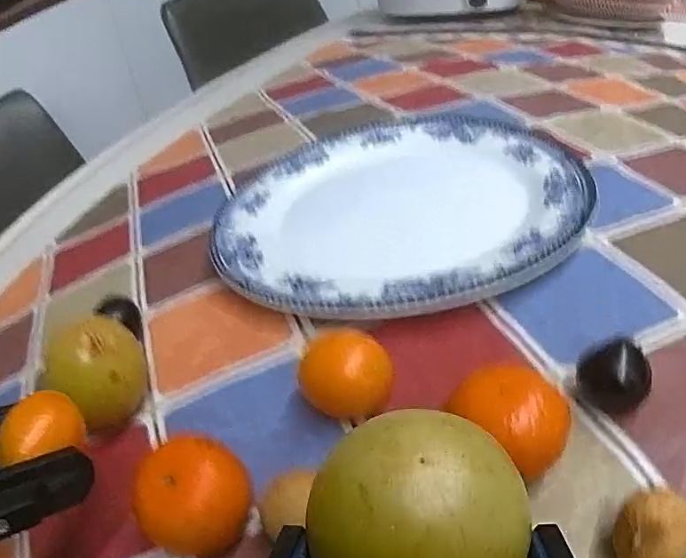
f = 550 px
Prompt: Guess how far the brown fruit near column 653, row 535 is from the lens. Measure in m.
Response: Roughly 0.117 meters.

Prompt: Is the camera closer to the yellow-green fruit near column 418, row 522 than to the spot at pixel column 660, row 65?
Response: Yes.

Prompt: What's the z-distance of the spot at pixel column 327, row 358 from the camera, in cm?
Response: Looks like 19.3 centimeters.

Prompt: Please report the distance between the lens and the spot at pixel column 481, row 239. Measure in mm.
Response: It's about 273 millimeters away.

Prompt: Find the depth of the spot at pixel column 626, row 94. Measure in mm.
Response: Somewhere near 437 millimeters.

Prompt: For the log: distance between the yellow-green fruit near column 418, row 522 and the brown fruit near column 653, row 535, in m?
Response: The distance is about 0.077 meters.

